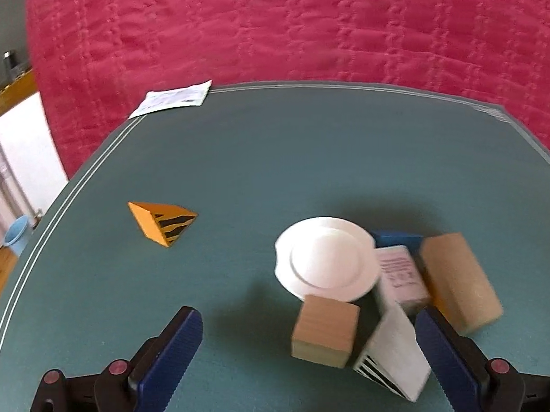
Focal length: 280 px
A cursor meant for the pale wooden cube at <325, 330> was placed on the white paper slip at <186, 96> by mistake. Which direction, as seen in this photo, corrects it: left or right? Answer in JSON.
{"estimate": "right"}
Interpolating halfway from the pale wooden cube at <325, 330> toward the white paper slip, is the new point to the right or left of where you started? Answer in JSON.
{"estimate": "left"}
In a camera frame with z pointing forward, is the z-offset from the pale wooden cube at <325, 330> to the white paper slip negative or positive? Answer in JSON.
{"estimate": "positive"}
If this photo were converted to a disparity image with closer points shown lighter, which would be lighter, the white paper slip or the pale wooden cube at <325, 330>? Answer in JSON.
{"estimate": "the pale wooden cube"}
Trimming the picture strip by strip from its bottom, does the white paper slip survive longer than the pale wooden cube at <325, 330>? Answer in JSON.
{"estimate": "yes"}
